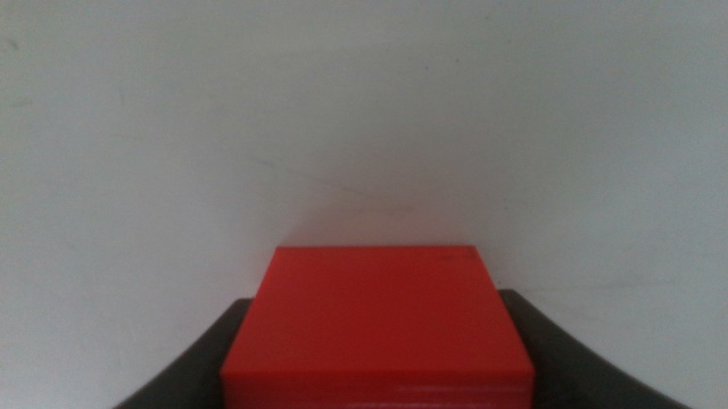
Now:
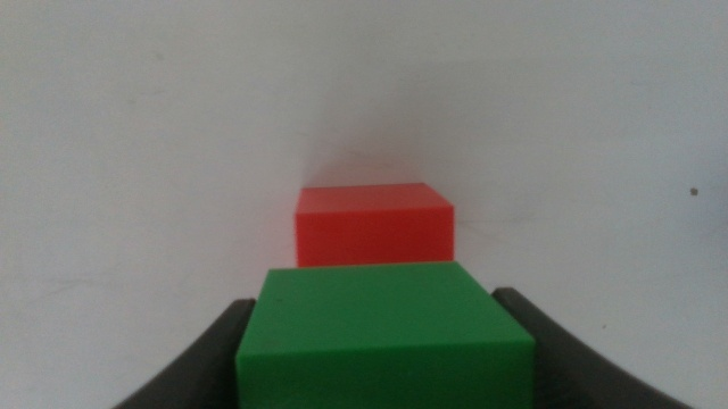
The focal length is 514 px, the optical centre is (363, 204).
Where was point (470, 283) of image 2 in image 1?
moved
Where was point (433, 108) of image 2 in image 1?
[488, 114]
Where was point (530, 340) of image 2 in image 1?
on the gripper
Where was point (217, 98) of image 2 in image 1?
[124, 109]
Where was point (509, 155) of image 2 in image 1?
[609, 186]
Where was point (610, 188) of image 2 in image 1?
out of view
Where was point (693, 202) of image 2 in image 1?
out of view
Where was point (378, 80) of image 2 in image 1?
[394, 69]
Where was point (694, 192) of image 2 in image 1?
out of view
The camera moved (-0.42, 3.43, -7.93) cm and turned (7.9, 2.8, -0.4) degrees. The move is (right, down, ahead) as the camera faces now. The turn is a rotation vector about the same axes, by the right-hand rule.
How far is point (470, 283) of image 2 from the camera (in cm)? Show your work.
Same point in image 1: it moved, so can't triangulate
Depth ≈ 12.8 cm
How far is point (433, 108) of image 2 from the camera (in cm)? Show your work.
Same point in image 1: (488, 114)
Lens distortion: small
With the camera's turn undone = (488, 114) rotated by (-7.9, -2.8, 0.4) degrees = (460, 187)
Parallax in y = 187 - 108 = 79 px
Pixels from centre = 187 - 204 = -17 px
Depth = (focal length * move down - pixels from centre * move ahead) / parallax = (514 * 3.43 - (-17) * (-7.93)) / 79 = (1763.02 - 134.81) / 79 = 1628.21 / 79 = 20.6 cm
